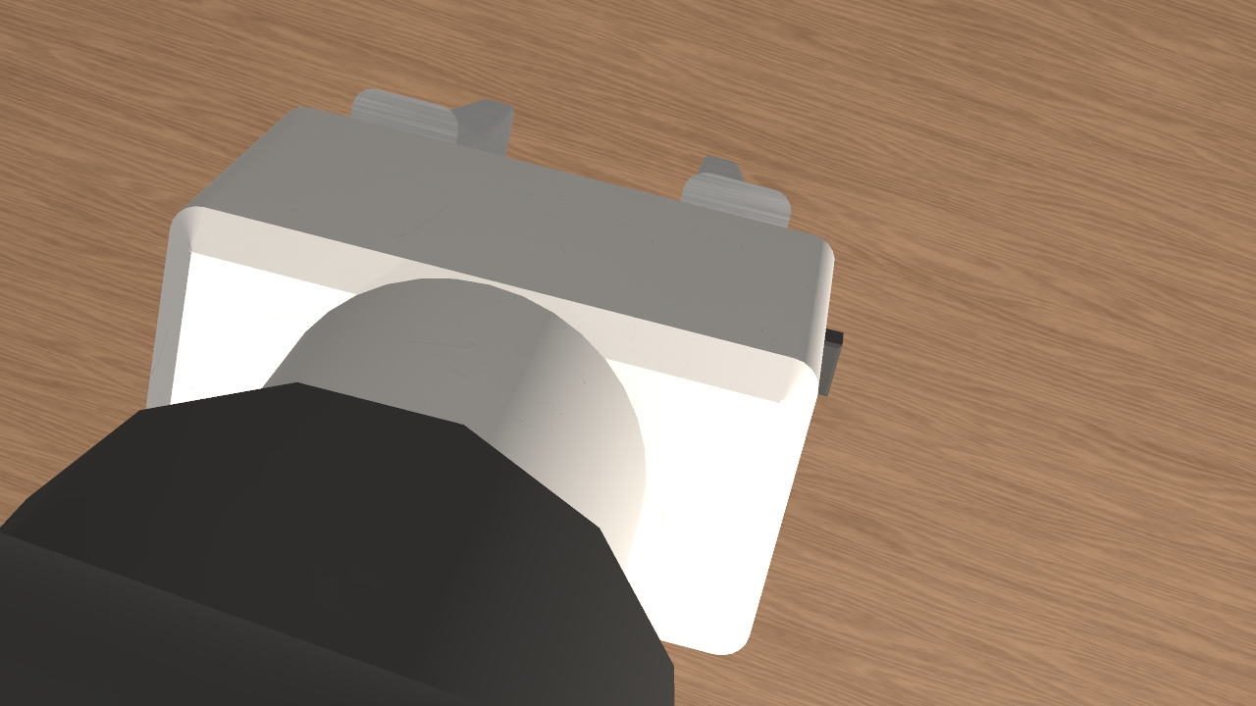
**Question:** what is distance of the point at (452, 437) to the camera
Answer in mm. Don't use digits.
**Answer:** One hundred seventy-nine millimetres

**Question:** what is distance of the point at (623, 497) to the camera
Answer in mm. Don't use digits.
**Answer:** Two hundred twenty-nine millimetres

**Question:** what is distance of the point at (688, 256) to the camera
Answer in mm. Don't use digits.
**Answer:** Two hundred seventy millimetres

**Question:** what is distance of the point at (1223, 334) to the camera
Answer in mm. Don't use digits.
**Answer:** One thousand three hundred thirty millimetres

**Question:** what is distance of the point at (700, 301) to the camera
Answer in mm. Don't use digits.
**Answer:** Two hundred fifty-six millimetres

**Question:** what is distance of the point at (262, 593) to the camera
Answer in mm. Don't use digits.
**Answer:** One hundred fifty millimetres

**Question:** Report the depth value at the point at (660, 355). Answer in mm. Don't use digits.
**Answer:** Two hundred forty-five millimetres

